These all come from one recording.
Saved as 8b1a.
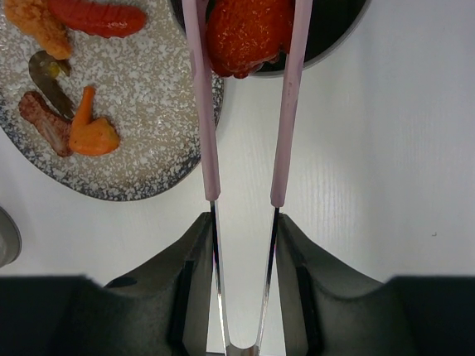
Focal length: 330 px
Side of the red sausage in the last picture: left.
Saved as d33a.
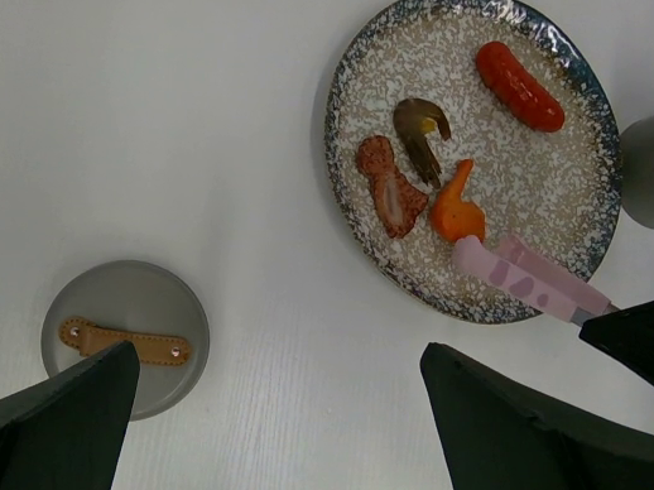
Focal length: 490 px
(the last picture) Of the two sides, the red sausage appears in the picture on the right.
